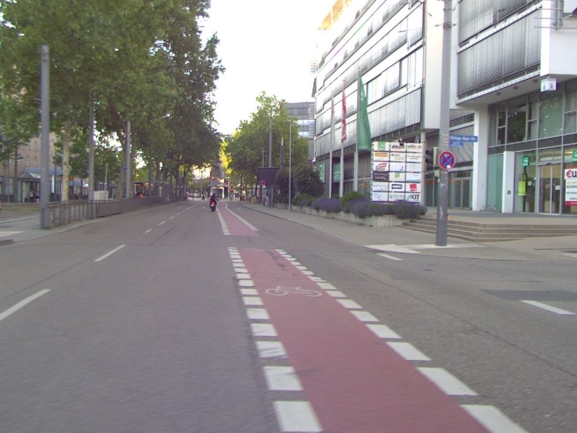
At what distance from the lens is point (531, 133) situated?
28.3 meters

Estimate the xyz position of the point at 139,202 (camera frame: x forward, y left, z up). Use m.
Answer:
(39.46, 12.96, 1.17)

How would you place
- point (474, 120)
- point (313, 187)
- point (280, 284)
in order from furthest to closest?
point (313, 187) > point (474, 120) > point (280, 284)

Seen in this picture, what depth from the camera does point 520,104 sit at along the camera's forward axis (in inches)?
1281

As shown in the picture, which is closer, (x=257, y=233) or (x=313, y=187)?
(x=257, y=233)

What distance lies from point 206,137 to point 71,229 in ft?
193

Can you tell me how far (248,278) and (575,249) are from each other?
37.1 ft

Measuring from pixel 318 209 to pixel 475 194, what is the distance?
34.2 feet

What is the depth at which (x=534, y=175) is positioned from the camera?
27710 mm

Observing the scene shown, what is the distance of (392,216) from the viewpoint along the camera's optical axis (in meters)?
24.2

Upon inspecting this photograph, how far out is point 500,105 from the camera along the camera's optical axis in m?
32.0

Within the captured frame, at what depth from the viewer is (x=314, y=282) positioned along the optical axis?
27.3ft

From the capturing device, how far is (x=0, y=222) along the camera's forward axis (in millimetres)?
17132

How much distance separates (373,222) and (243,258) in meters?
14.0

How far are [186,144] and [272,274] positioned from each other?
59.7 m

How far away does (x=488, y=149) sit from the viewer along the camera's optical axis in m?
31.8

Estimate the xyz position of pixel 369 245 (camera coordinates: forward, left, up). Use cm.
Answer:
(1572, -260, -91)

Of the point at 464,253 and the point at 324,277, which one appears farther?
the point at 464,253

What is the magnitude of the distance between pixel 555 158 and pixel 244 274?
23166mm

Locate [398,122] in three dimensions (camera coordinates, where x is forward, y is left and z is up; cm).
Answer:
(4067, -920, 762)

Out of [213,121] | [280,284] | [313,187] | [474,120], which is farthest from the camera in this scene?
[213,121]

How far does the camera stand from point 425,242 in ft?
53.0

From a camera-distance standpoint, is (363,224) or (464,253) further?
(363,224)
